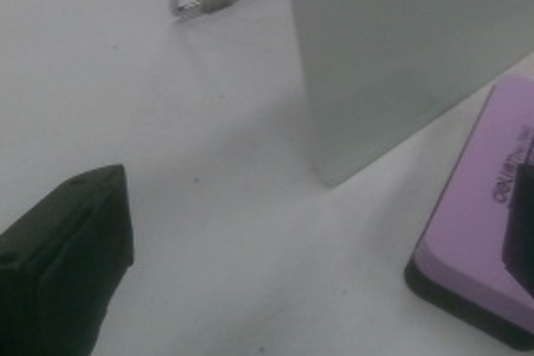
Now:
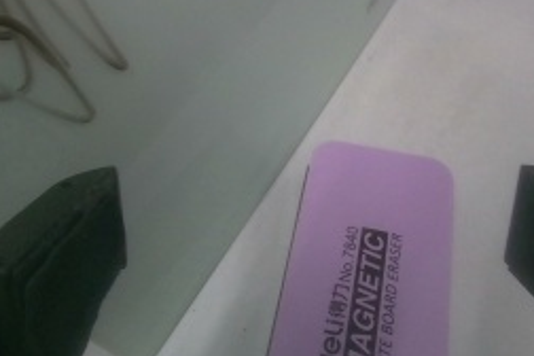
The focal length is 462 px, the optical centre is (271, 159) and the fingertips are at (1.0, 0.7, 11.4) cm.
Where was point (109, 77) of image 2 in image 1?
out of view
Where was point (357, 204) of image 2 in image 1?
[532, 115]
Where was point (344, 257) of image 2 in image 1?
[518, 141]
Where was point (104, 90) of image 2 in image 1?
out of view
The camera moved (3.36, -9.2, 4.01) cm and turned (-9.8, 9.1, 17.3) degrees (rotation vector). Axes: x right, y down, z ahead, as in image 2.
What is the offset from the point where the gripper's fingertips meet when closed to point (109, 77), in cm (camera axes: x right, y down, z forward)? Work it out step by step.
In image 1: out of view, so can't triangulate
Estimated depth ≈ 11.6 cm
Right of the camera = (x - centre x) × depth / focal length = (109 - 271) × 11.6 / 462 = -4.1 cm
Down from the camera = (y - centre y) × depth / focal length = (77 - 159) × 11.6 / 462 = -2.1 cm
Offset = (right, down, depth) - fingertips = (-4.1, -2.1, 11.6) - (1.0, 0.7, 11.4) = (-5.1, -2.8, 0.2) cm
Is that point where the fingertips would close? no
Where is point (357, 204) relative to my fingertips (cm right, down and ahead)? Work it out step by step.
In image 1: (532, 115)
Lens distortion: small
With the camera's turn undone = (532, 115) rotated by (9.8, -9.1, -17.3) degrees = (417, -24)
Shift in y = -24 - 204 = -228 px
Pixels from centre = -24 - 159 = -183 px
Depth = (focal length × move down - pixels from centre × move ahead) / shift = (462 × (-9.2) - (-183) × 4.01) / (-228) = (-4250.4 - (-733.83)) / (-228) = -3516.57 / (-228) = 15.4 cm
Right of the camera = (x - centre x) × depth / focal length = (357 - 271) × 15.4 / 462 = 2.9 cm
Down from the camera = (y - centre y) × depth / focal length = (204 - 159) × 15.4 / 462 = 1.5 cm
Offset = (right, down, depth) - fingertips = (2.9, 1.5, 15.4) - (1.0, 0.7, 11.4) = (1.9, 0.8, 4.0) cm
Is that point where the fingertips would close? no
